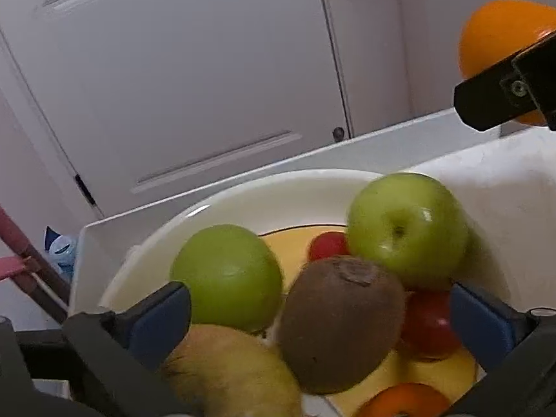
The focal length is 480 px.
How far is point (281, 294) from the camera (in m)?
0.224
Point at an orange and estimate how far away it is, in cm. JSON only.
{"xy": [421, 403], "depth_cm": 16.2}
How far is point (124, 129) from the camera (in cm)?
117.9
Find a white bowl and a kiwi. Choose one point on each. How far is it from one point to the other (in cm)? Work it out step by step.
White bowl: at (317, 196), depth ≈ 27.4 cm
Kiwi: at (342, 316), depth ≈ 16.8 cm
Difference in the image plane ≈ 4.1 cm
Depth difference = 27.4 - 16.8 = 10.6 cm
Distance = √(difference in the image plane² + depth difference²) = √(4.1² + 10.6²) = 11.4 cm
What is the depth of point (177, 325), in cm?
13.5
